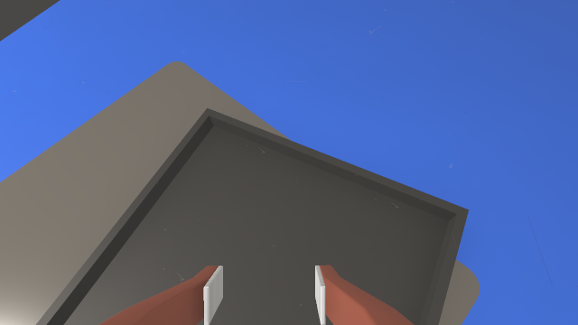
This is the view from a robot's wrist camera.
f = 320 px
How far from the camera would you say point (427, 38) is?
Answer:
Approx. 10.4 inches
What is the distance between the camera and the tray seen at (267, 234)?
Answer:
Approx. 7.4 inches
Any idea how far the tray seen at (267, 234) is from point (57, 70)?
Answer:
Approx. 9.7 inches
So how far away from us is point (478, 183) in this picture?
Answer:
Approx. 7.8 inches
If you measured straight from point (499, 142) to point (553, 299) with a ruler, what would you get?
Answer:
Approx. 3.8 inches
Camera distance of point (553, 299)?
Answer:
Approx. 6.4 inches
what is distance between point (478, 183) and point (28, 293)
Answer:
Approx. 10.9 inches
